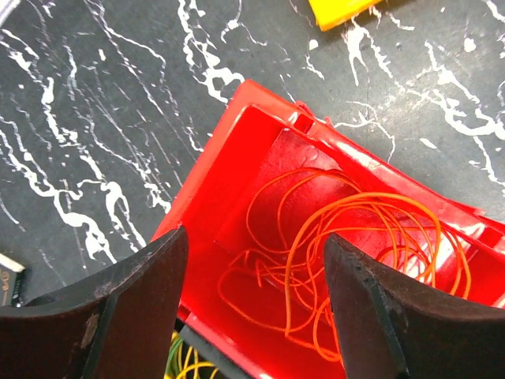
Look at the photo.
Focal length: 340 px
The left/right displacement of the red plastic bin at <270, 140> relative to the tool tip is 1.0 cm right.
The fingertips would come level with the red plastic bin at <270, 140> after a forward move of 8.3 cm.
